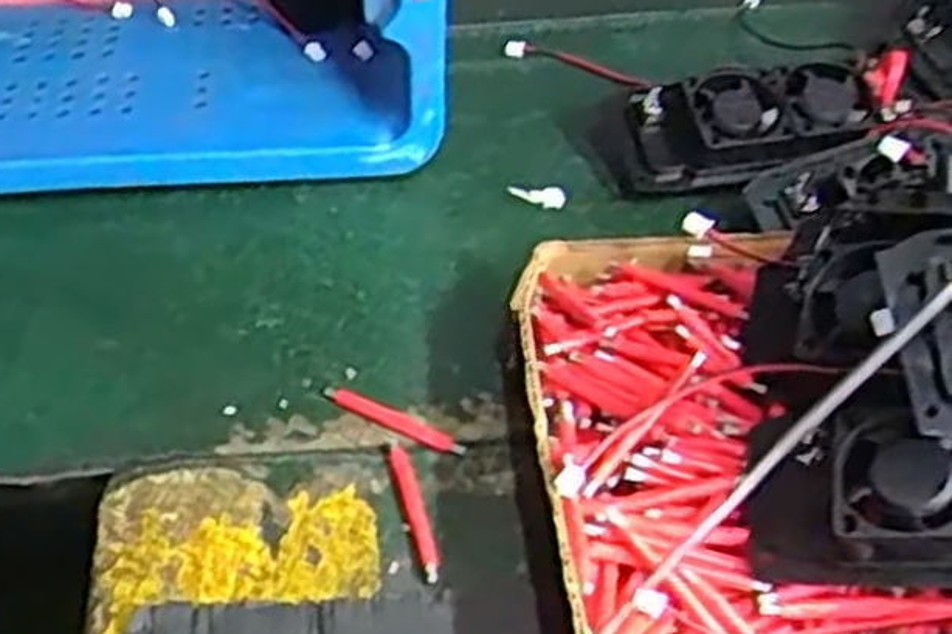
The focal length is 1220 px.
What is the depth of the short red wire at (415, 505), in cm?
42.1
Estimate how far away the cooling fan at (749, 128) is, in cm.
53.1
